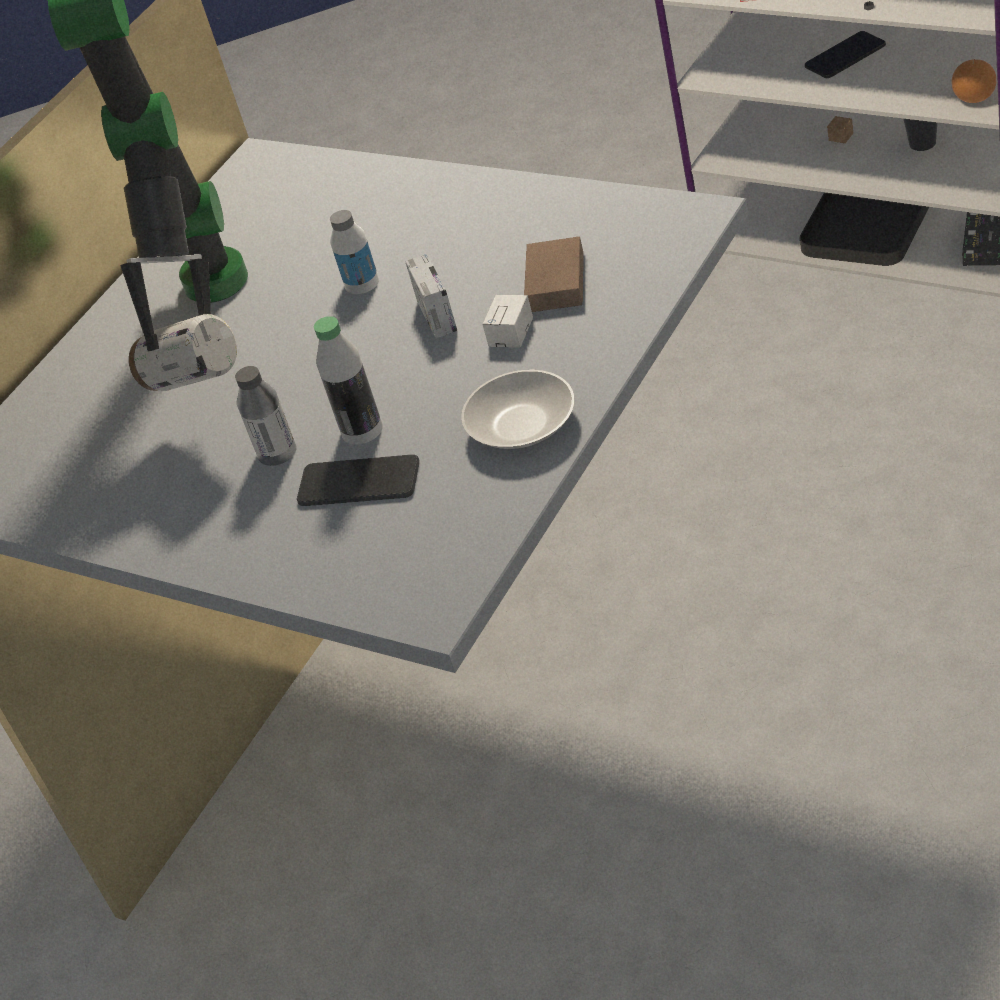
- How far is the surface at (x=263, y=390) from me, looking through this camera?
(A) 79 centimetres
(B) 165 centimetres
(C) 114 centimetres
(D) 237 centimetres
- D
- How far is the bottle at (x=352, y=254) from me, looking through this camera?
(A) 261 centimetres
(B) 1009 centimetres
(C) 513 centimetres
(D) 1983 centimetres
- A
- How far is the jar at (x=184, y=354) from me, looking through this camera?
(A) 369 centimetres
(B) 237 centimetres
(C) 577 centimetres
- B
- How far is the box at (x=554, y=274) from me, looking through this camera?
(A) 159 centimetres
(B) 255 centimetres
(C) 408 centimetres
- B
